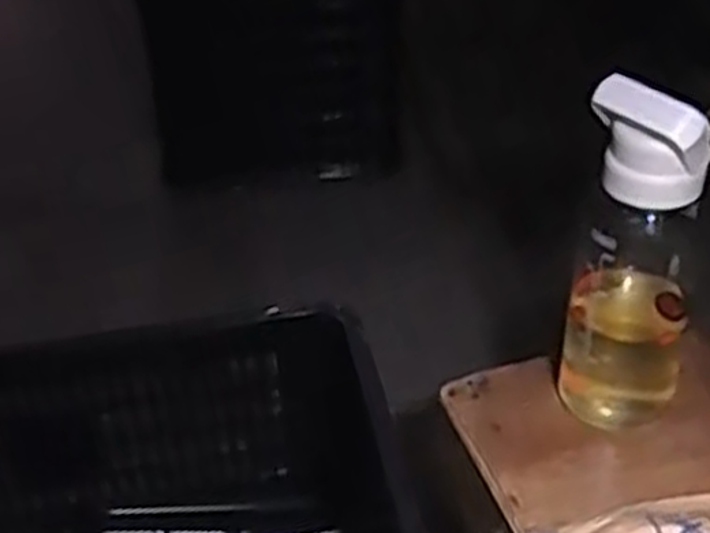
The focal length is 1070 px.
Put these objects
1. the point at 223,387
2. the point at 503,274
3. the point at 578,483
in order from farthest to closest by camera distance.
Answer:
the point at 503,274
the point at 223,387
the point at 578,483

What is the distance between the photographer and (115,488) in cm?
91.2

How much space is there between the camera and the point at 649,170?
0.71 m

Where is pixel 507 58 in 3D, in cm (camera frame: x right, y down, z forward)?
(21.4, -29.4, 153.4)

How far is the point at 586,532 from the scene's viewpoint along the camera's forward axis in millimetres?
643

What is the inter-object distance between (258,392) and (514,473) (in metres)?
0.23

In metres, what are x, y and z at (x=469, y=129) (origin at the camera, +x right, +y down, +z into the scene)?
(0.163, -0.198, 1.559)

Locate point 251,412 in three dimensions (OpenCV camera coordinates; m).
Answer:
(-0.091, 0.128, 0.933)

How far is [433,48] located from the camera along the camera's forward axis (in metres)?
1.47

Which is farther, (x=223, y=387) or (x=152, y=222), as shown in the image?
(x=152, y=222)

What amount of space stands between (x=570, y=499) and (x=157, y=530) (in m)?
0.36

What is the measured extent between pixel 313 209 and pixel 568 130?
15.39 inches

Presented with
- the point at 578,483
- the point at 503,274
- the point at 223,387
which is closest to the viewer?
the point at 578,483

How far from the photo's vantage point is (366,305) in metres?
1.59

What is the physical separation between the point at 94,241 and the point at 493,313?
61.6 cm

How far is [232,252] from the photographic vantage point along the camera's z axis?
1620 millimetres

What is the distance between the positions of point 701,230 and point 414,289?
401mm

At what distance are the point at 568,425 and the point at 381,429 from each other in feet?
0.63

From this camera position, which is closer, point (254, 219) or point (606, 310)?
point (606, 310)

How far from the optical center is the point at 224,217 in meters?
1.60

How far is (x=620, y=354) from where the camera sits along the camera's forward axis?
880mm

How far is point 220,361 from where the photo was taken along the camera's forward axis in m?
0.89

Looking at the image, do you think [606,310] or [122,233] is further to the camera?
[122,233]
